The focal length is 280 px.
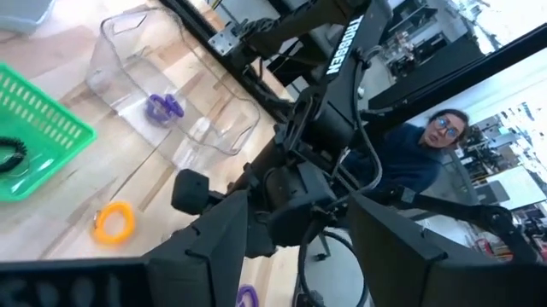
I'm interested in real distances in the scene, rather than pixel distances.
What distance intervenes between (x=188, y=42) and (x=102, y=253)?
1.632 feet

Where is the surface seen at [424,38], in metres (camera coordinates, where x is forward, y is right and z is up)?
(3.696, 2.001, 1.582)

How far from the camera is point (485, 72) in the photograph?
0.507 m

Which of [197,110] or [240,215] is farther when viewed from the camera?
[197,110]

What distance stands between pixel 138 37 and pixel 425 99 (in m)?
0.590

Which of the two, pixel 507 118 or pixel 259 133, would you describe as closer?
pixel 259 133

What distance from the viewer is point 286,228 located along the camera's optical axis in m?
0.243

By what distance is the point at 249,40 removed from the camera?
0.633 m

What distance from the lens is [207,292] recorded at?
0.197 feet

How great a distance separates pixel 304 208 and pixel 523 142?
3.864 metres

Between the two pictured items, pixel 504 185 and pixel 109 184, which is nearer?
pixel 109 184

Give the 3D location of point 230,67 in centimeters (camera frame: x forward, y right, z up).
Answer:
(69.9, -11.5, 22.3)

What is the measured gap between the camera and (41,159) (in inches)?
13.32

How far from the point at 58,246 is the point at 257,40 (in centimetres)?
51.6

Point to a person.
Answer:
(432, 145)

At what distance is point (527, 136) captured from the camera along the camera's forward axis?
297.6 centimetres

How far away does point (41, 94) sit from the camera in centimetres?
31.4

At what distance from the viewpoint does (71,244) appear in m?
0.330
